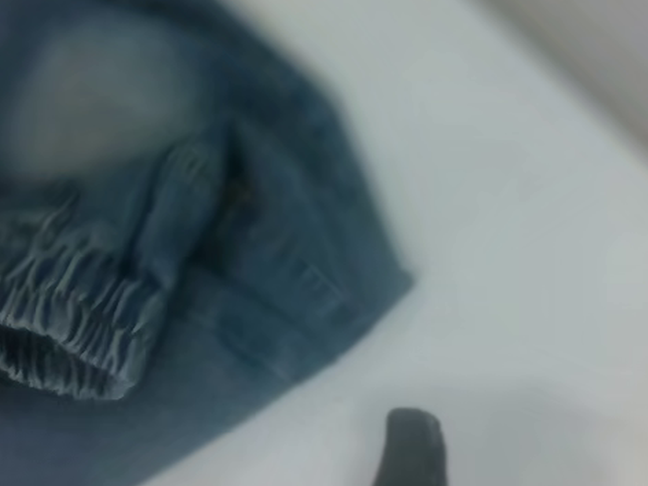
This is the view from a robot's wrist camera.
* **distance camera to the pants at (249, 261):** 16.4 in.
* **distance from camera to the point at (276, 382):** 16.1 in.
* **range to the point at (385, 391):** 17.2 in.
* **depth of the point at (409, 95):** 18.6 in.
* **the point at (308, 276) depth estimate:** 16.4 in.
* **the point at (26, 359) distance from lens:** 15.0 in.
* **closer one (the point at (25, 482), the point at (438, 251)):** The point at (25, 482).
